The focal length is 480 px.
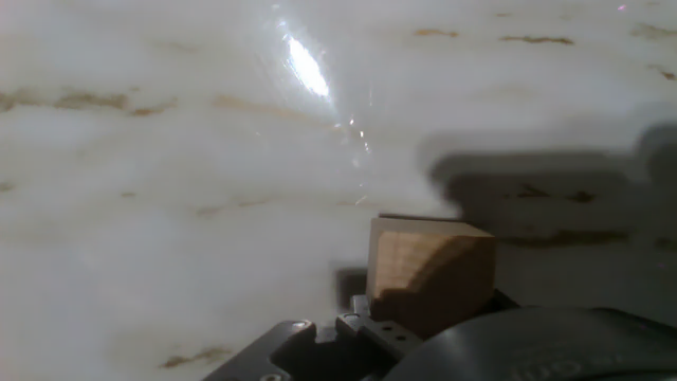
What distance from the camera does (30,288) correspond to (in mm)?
284

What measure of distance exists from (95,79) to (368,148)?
154mm

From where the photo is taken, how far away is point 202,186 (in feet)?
0.887

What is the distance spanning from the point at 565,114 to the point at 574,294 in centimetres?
10.1

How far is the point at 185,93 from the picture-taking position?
0.263 meters

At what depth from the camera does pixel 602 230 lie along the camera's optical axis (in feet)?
0.865

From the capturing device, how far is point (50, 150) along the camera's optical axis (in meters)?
0.271

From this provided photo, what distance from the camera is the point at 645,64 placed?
0.249 meters

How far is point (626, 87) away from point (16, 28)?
1.081 feet

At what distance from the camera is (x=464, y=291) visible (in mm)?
168

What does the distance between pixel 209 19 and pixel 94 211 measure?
4.99 inches

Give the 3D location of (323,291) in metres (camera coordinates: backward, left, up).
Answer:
(-0.276, 0.013, -0.057)

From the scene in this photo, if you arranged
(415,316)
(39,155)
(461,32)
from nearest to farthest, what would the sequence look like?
1. (415,316)
2. (461,32)
3. (39,155)

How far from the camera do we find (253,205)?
0.271 meters

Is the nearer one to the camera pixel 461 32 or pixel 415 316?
pixel 415 316

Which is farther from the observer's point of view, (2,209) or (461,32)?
(2,209)

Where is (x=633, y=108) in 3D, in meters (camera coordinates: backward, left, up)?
(-0.253, -0.152, 0.044)

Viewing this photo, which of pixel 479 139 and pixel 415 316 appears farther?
pixel 479 139

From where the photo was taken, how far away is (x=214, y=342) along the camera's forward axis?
0.284m

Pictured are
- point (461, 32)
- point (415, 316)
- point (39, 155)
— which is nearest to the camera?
point (415, 316)

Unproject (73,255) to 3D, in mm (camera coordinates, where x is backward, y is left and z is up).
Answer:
(-280, 158, -37)

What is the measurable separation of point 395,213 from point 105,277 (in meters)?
0.173

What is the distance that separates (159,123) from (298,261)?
0.110 meters
